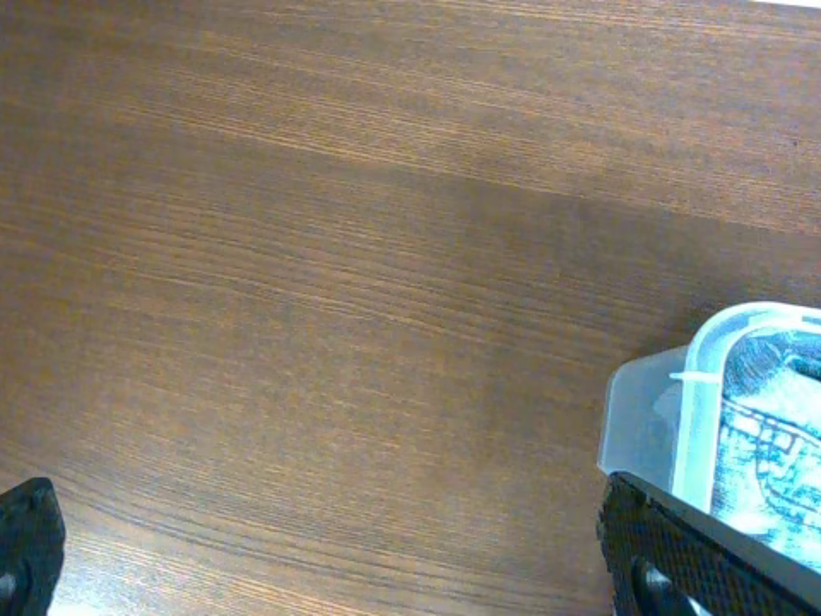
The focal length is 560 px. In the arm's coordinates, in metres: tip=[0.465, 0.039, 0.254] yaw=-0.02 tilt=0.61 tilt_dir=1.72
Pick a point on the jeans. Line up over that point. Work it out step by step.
Jeans: pixel (799, 437)
Going straight down, the gripper lands at: (377, 420)
Offset right in the picture ≈ 0.170 m
Offset up in the picture ≈ 0.002 m
Picture right, in the arm's axes = (cos(yaw), sin(yaw)) = (cos(-0.02), sin(-0.02)) = (1.000, -0.020)
Picture up, in the arm's axes = (-sin(yaw), cos(yaw)) = (0.020, 1.000)
Move = offset right × picture right + offset up × picture up = 0.170 × (1.000, -0.020) + 0.002 × (0.020, 1.000) = (0.170, -0.001) m
Goal = tip + move = (0.465, 0.039) + (0.170, -0.001) = (0.635, 0.038) m
Distance to move = √(0.170² + (-0.001)²) = 0.170 m
Lined up before moving (within 0.02 m)? 0.170 ≥ 0.02, so no
